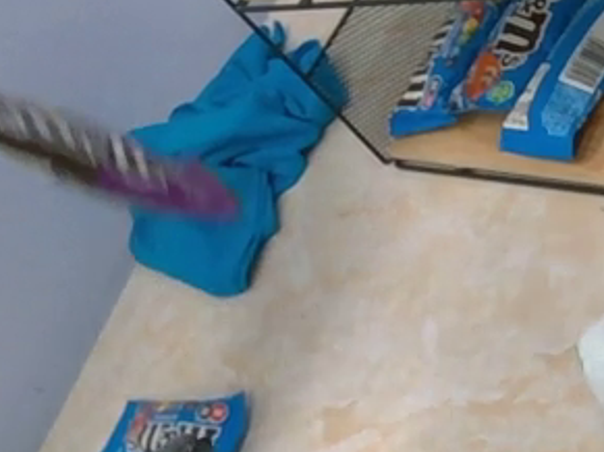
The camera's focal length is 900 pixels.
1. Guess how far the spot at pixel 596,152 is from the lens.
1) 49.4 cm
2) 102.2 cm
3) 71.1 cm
1) 49.4 cm
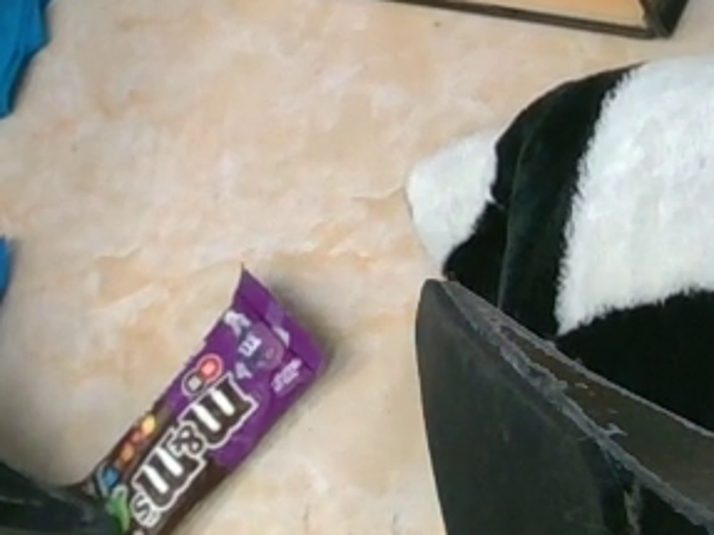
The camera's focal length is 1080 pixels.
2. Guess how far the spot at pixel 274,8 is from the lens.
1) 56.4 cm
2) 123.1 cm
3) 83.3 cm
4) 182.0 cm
1) 56.4 cm
